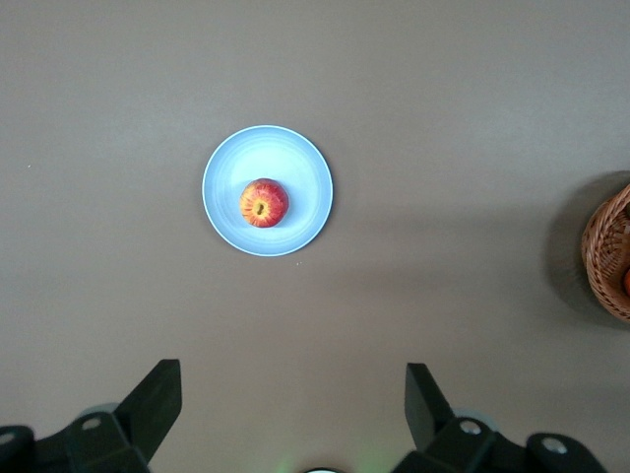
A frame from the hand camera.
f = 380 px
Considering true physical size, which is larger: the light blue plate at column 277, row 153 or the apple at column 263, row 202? the light blue plate
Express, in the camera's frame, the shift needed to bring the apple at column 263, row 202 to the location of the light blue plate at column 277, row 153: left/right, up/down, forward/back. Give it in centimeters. 1.5 centimeters to the right, 8.0 centimeters up, 4.2 centimeters forward
